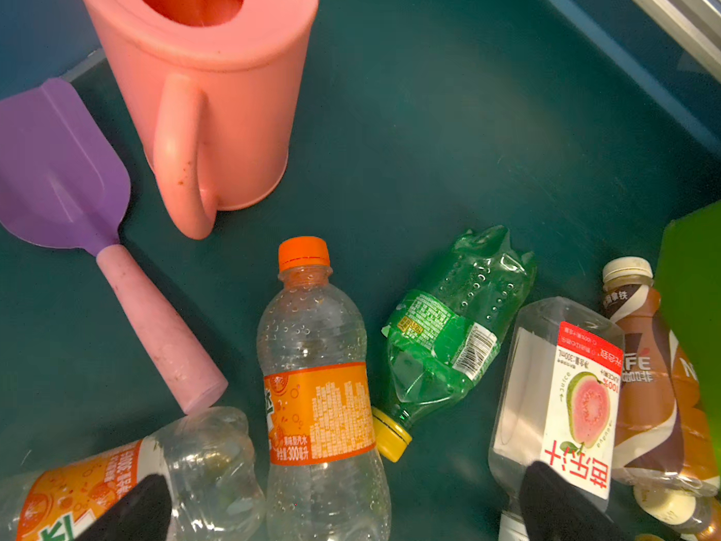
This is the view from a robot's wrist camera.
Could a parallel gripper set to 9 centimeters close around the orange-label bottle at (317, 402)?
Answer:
Yes
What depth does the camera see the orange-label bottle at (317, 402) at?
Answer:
16.6 centimeters
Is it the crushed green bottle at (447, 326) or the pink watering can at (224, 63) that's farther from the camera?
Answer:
The crushed green bottle
